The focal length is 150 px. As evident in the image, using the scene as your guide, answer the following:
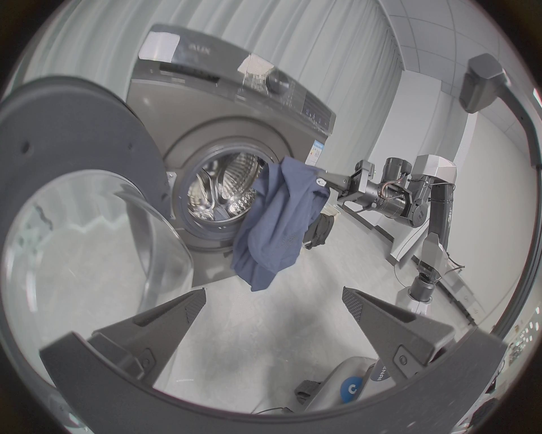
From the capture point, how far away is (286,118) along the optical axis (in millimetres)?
357

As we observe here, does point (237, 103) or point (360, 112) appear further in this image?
point (360, 112)

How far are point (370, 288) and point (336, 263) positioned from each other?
38.3 centimetres

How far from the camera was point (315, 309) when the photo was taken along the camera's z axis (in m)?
0.718

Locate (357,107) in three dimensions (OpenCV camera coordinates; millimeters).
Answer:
(968, -1213, 1247)

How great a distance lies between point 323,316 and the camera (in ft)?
2.261

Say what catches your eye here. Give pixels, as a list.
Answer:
- washer door (73, 187)

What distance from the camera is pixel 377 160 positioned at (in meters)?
1.958

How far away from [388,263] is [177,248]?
216.6cm

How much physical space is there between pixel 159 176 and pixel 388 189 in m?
0.456

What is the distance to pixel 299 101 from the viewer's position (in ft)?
1.116

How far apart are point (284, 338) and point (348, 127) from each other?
191.6 centimetres

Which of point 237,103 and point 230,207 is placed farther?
point 230,207

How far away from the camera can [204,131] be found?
0.918 ft

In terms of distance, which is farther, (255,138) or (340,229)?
(340,229)

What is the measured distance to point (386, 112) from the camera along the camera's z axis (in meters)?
1.612

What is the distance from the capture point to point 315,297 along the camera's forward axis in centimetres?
78.6

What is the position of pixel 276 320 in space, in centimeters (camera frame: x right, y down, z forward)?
(2.5, 49.4, 60.4)
